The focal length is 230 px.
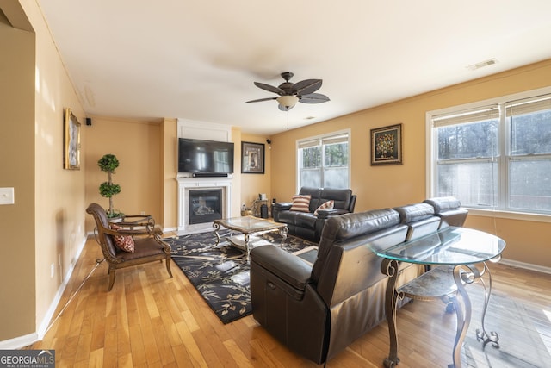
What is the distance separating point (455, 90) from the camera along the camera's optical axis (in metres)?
3.56

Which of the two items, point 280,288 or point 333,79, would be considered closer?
point 280,288

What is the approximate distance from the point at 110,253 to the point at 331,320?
7.99 feet

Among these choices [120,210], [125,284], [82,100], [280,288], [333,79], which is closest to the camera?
[280,288]

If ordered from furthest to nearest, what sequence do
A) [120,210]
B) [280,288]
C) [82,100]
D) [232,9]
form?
[120,210] → [82,100] → [232,9] → [280,288]

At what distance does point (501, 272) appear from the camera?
2.93 m

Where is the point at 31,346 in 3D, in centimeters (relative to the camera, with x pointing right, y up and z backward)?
(-182, -121, -169)

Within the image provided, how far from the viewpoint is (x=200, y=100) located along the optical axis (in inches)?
163

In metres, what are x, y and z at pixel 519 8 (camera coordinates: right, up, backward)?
(2.10, 1.51, -1.95)

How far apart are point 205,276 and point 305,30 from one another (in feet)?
9.82

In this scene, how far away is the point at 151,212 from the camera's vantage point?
5.70m

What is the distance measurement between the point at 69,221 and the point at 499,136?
6051 mm

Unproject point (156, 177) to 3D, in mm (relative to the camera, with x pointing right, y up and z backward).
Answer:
(-3043, 154, -5785)

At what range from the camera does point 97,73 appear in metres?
3.07

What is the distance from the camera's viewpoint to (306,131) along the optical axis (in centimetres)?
625

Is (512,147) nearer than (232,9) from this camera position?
No

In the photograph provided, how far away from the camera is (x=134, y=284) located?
268 centimetres

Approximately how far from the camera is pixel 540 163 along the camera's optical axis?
2.94 m

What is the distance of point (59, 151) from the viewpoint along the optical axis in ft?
8.24

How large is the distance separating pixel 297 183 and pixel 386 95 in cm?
329

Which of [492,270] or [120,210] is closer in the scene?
[492,270]

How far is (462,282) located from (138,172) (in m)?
6.15

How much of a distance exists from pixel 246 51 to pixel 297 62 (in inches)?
25.5
